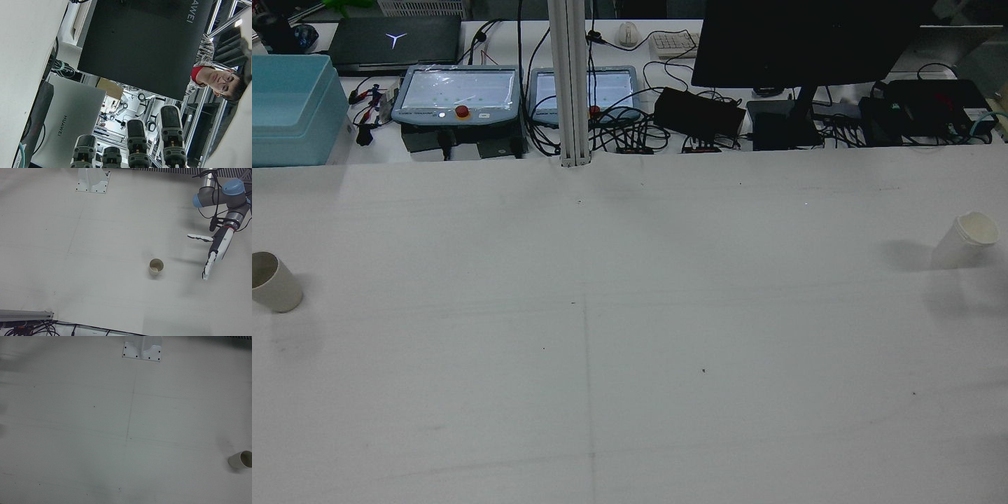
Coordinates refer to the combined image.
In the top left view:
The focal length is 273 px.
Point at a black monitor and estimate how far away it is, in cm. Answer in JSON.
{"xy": [161, 16], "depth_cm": 76.0}
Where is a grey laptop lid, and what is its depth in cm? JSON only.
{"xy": [69, 125], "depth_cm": 91.0}
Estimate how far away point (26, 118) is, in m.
0.548
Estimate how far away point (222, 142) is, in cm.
7.7
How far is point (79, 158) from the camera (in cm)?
20.0
